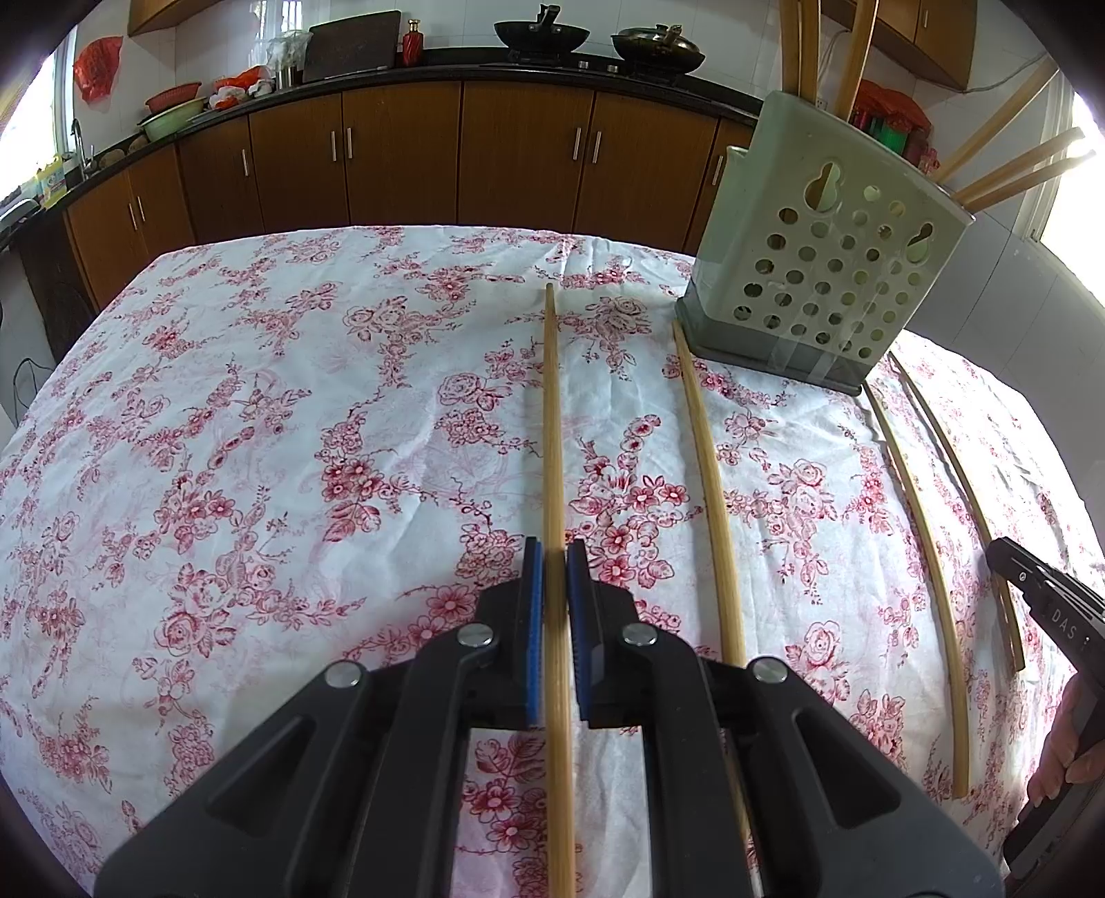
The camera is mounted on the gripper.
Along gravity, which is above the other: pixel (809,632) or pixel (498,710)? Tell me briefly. The one that's higher is pixel (498,710).
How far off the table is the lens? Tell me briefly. The camera is 4.8 inches above the table.
